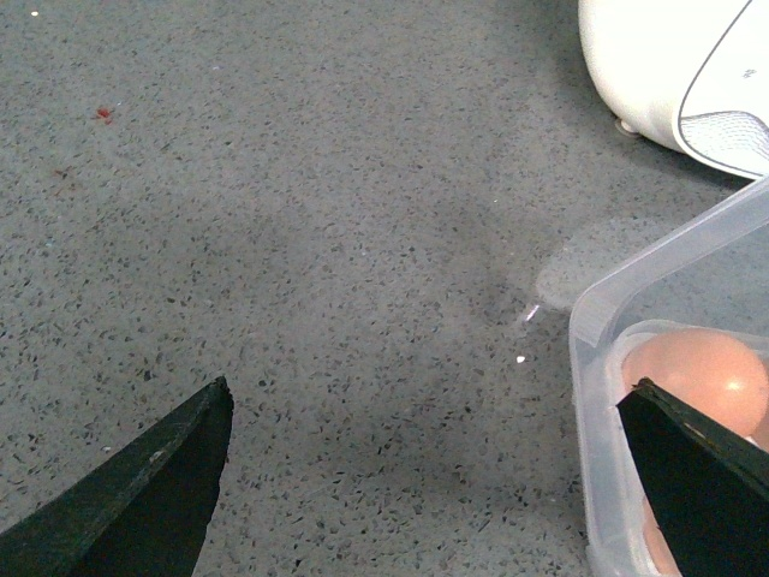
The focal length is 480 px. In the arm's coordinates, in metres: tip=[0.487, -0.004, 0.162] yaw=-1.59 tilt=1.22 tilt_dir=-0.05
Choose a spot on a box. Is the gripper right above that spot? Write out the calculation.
Box: at (703, 277)
Going straight down, the gripper lands at: (383, 516)
Error right in the picture ≈ 0.168 m
Error up in the picture ≈ 0.121 m
Picture right, in the arm's axes = (cos(yaw), sin(yaw)) = (cos(-1.59), sin(-1.59)) = (-0.019, -1.000)
Picture up, in the arm's axes = (-sin(yaw), cos(yaw)) = (1.000, -0.019)
Move = error right × picture right + error up × picture up = 0.168 × (-0.019, -1.000) + 0.121 × (1.000, -0.019) = (0.118, -0.170) m
Goal = tip + move = (0.487, -0.004) + (0.118, -0.170) = (0.605, -0.174) m
Distance to move = √(0.118² + (-0.170)²) = 0.207 m
Lined up (within 0.02 m)? 0.207 ≥ 0.02, so no
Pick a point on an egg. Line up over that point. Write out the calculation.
Egg: at (705, 367)
Going straight down, the gripper lands at: (383, 516)
Error right in the picture ≈ 0.093 m
Error up in the picture ≈ 0.030 m
Picture right, in the arm's axes = (cos(yaw), sin(yaw)) = (cos(-1.59), sin(-1.59)) = (-0.019, -1.000)
Picture up, in the arm's axes = (-sin(yaw), cos(yaw)) = (1.000, -0.019)
Move = error right × picture right + error up × picture up = 0.093 × (-0.019, -1.000) + 0.030 × (1.000, -0.019) = (0.028, -0.094) m
Goal = tip + move = (0.487, -0.004) + (0.028, -0.094) = (0.515, -0.098) m
Distance to move = √(0.028² + (-0.094)²) = 0.098 m
Already lined up (within 0.02 m)? 0.098 ≥ 0.02, so no
